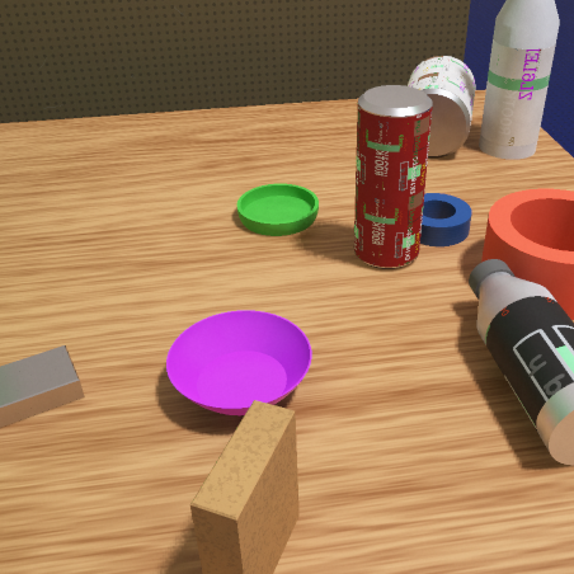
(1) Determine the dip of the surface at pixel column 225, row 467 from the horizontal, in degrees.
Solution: 0°
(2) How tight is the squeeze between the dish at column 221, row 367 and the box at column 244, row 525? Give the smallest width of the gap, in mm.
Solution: 49mm
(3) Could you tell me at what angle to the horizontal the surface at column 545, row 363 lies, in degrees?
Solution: 37°
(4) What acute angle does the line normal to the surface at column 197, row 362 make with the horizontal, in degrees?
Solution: 40°
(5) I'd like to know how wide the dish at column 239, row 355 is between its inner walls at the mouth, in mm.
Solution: 88mm
